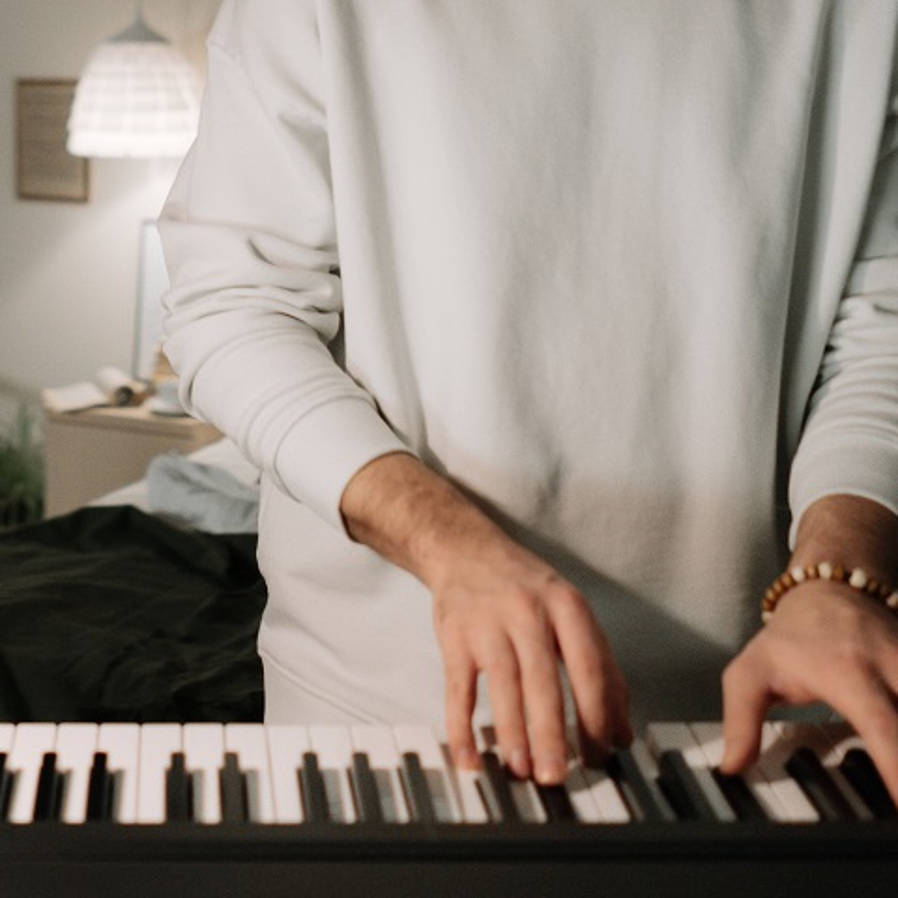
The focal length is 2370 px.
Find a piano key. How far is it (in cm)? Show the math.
Position in the image: (204, 769)
Edges: (202, 724), (208, 824)
Apparent span = sqrt((208 - 202)**2 + (824 - 724)**2) = 100 px
Real span ~ 5.2 cm
Distance = focal length * real span / apparent span = 2370 * 5.2 / 100 = 123.2 cm
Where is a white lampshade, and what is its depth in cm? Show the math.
Position in the image: (135, 100)
Edges: (101, 156), (167, 42)
Apparent span = sqrt((167 - 101)**2 + (156 - 42)**2) = 132 px
Real span ~ 26.6 cm
Distance = focal length * real span / apparent span = 2370 * 26.6 / 132 = 477.6 cm
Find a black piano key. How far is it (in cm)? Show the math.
Position in the image: (818, 784)
Edges: (792, 753), (846, 818)
Apparent span = sqrt((846 - 792)**2 + (818 - 753)**2) = 85 px
Real span ~ 4.5 cm
Distance = focal length * real span / apparent span = 2370 * 4.5 / 85 = 125.5 cm
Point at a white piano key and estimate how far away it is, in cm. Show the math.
Position in the image: (693, 760)
Edges: (661, 723), (734, 818)
Apparent span = sqrt((734 - 661)**2 + (818 - 723)**2) = 120 px
Real span ~ 6.6 cm
Distance = focal length * real span / apparent span = 2370 * 6.6 / 120 = 130.3 cm
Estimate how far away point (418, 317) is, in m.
1.580
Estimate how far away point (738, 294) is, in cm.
158.9
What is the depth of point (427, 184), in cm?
156.8
